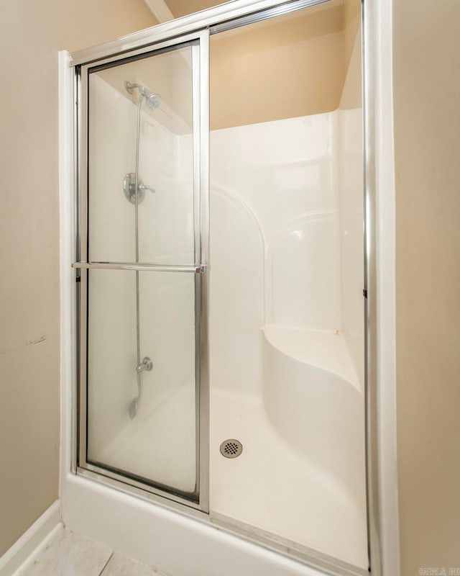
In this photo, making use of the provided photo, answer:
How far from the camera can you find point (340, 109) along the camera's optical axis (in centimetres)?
139

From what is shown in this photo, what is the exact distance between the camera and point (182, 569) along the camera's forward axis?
827 millimetres

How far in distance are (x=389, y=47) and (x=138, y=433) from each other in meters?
1.56

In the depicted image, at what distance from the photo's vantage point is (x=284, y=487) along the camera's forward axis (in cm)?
103

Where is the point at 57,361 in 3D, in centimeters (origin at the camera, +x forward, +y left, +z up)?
(98, 68, -29)

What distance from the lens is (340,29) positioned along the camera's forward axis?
1.44m

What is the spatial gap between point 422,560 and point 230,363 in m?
1.22

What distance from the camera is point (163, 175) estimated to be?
1018 mm

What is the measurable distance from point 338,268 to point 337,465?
1.00 meters

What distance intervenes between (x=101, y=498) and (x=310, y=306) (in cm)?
136

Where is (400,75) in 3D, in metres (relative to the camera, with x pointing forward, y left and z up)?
(0.61, -0.42, 0.52)

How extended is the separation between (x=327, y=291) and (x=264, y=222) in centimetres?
59

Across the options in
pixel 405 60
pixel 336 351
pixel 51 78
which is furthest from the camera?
pixel 336 351

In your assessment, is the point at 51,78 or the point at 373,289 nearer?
the point at 373,289

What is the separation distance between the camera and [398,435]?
668 mm

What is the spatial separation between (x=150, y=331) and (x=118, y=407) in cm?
37

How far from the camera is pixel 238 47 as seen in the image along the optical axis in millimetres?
1613

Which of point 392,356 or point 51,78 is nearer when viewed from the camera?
point 392,356

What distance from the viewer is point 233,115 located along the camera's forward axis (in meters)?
1.65

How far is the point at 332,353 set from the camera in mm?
1271

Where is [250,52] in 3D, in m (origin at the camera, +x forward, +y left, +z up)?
(1.60, -0.13, 1.52)

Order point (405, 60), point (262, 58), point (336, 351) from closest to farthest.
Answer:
point (405, 60), point (336, 351), point (262, 58)

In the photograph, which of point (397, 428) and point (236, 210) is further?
point (236, 210)
